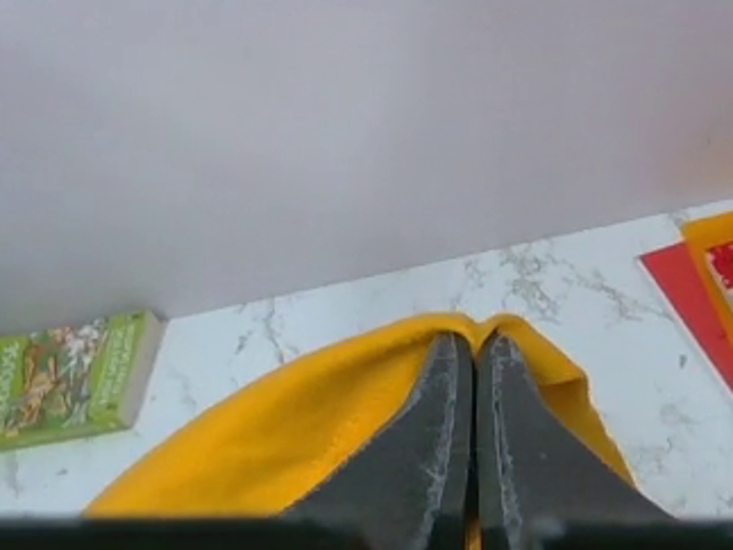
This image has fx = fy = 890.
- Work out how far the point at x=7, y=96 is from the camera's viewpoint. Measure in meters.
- About 0.792 meters.
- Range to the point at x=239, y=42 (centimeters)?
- About 73.3 centimeters.
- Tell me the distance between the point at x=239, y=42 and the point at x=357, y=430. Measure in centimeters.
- About 59.6 centimeters.
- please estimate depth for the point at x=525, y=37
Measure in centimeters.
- About 70.8 centimeters.
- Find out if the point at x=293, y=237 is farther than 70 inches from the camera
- Nope.
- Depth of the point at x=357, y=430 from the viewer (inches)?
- About 7.4 inches.
